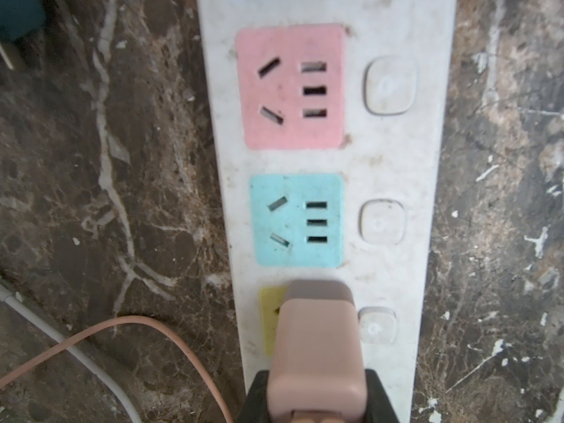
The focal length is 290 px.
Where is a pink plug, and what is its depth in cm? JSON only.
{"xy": [317, 342], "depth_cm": 8.0}
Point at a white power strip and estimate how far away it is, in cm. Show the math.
Position in the image: (395, 166)
Edges: (221, 197), (434, 197)
Size in pixels = 434 - 221 = 213 px
Physical size ≈ 7.6 cm
Depth = focal length * physical size / size in pixels = 290 * 7.6 / 213 = 10.3 cm
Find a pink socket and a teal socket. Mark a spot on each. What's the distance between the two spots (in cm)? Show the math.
Pink socket: pixel (289, 87), depth ≈ 9.1 cm
Teal socket: pixel (295, 219), depth ≈ 10.5 cm
Offset in the image plane ≈ 3.9 cm
Depth offset = 10.5 - 9.1 = 1.4 cm
Straight-line distance = sqrt(offset in the image plane^2 + depth offset^2) = sqrt(3.9^2 + 1.4^2) = 4.1 cm
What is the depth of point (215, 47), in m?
0.09
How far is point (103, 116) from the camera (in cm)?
12.8
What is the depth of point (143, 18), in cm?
11.5
